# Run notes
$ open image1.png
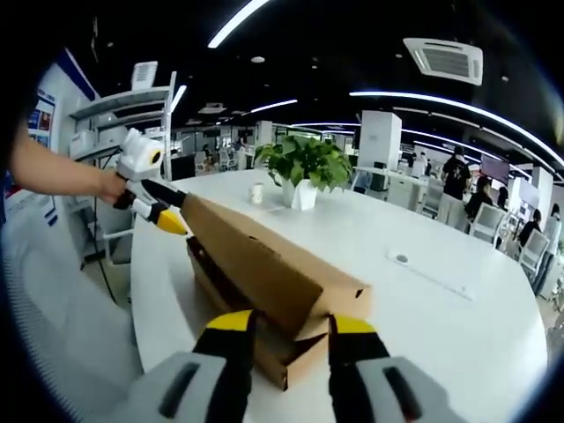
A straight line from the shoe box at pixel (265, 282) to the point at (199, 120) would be seven hundred twenty-eight centimetres long.
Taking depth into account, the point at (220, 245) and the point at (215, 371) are thirteen centimetres apart.
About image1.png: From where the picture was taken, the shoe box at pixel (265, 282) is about twelve centimetres away.
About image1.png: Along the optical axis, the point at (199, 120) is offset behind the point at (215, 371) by five hundred twenty-eight centimetres.
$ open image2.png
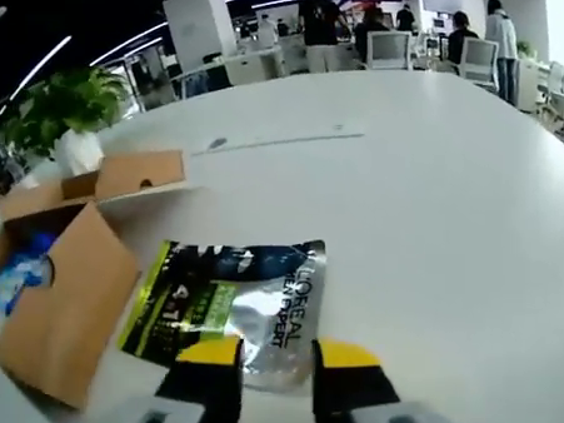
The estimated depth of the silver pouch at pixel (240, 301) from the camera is eighteen centimetres.
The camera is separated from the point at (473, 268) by sixteen centimetres.
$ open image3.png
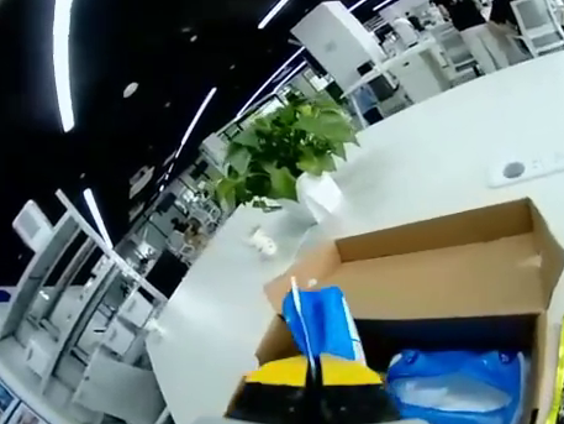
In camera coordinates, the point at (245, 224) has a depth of one hundred twenty-nine centimetres.
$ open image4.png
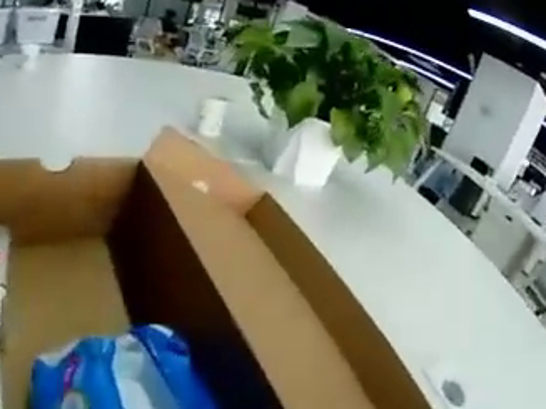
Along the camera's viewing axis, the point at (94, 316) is twenty-three centimetres out.
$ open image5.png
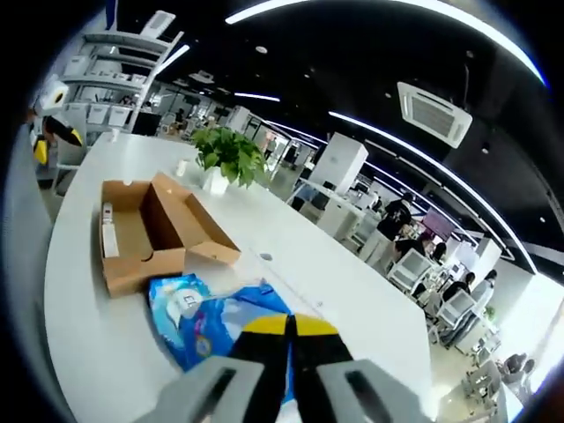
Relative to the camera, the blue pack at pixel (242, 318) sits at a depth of twelve centimetres.
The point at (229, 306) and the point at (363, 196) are five hundred eighty-three centimetres apart.
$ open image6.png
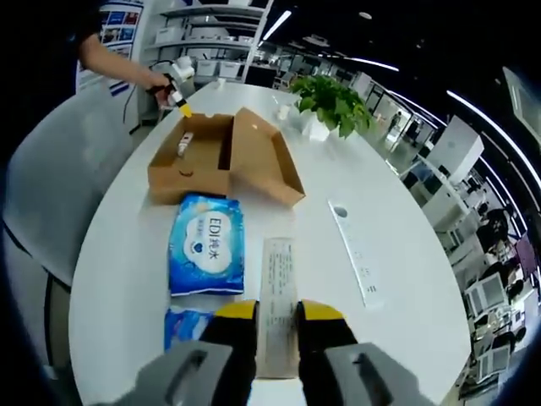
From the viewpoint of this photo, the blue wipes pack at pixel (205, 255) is twenty-four centimetres away.
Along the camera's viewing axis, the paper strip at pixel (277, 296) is twelve centimetres out.
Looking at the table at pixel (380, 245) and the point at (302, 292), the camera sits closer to the point at (302, 292).
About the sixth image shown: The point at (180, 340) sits fourteen centimetres from the camera.
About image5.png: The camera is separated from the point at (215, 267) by forty centimetres.
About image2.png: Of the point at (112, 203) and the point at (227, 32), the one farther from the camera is the point at (227, 32).
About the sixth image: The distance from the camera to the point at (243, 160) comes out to thirty-five centimetres.
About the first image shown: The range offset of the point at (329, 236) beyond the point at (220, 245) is thirty-eight centimetres.
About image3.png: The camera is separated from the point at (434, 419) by eleven centimetres.
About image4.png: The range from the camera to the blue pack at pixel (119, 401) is thirteen centimetres.
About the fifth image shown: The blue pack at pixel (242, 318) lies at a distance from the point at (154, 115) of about three hundred six centimetres.
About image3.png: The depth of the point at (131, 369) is one hundred nine centimetres.
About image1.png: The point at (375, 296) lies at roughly thirty-two centimetres from the camera.
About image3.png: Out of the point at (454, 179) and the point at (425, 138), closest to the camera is the point at (454, 179).
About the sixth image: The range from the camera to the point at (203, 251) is twenty-four centimetres.
